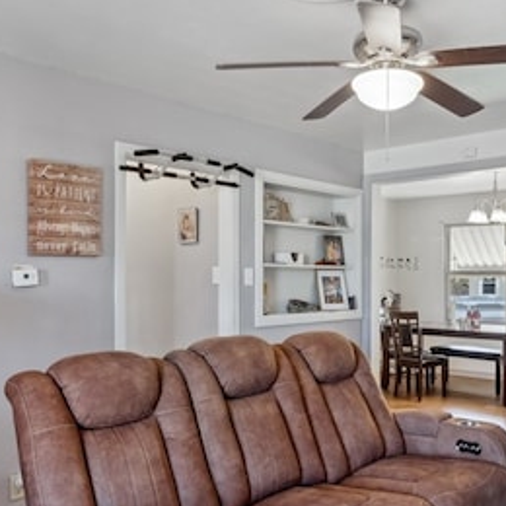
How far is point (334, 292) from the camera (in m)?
5.488
